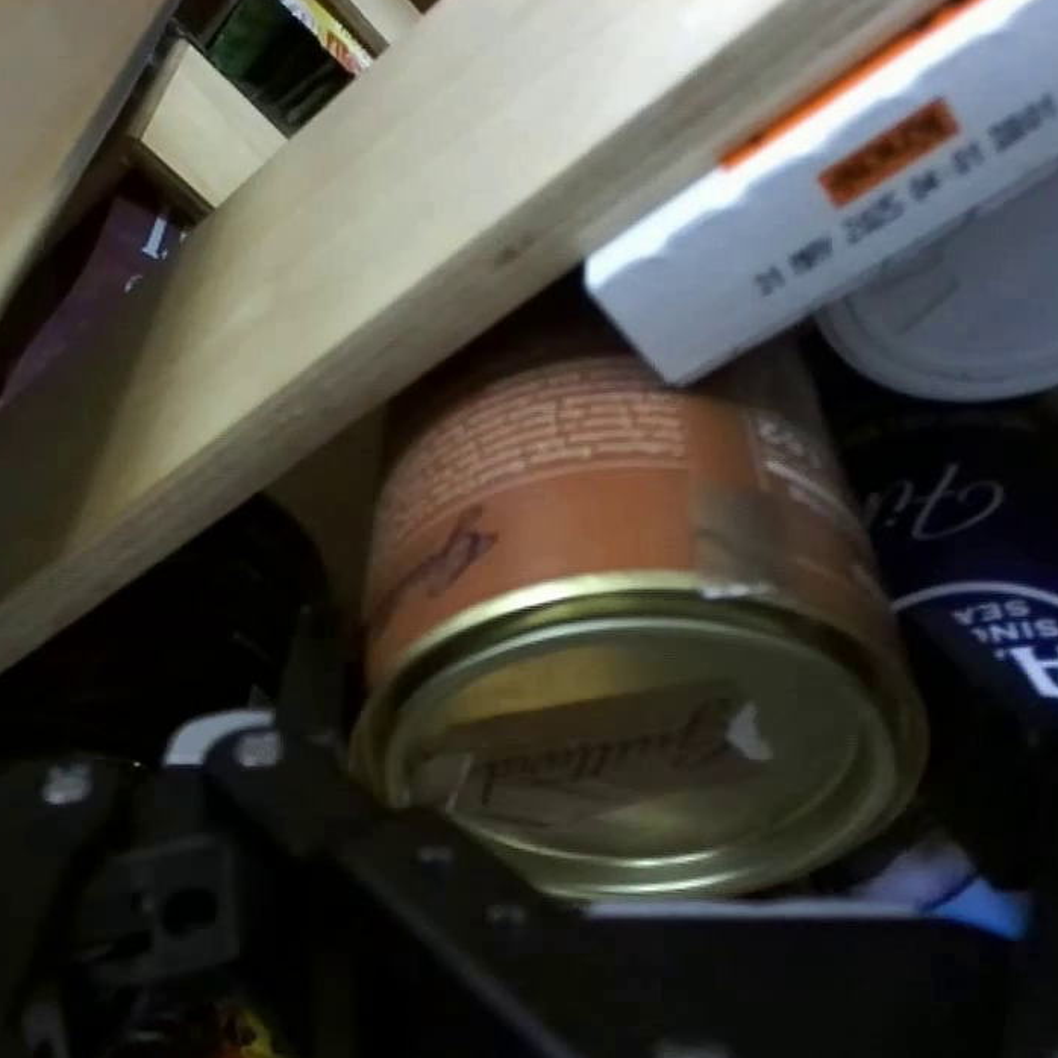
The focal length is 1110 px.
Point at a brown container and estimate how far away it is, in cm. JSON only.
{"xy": [549, 484], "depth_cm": 14.2}
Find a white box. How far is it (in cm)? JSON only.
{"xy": [928, 165], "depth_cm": 12.6}
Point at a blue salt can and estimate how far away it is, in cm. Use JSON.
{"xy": [1049, 575], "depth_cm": 18.3}
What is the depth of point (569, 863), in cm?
17.2
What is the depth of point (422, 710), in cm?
14.2
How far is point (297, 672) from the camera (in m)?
0.138
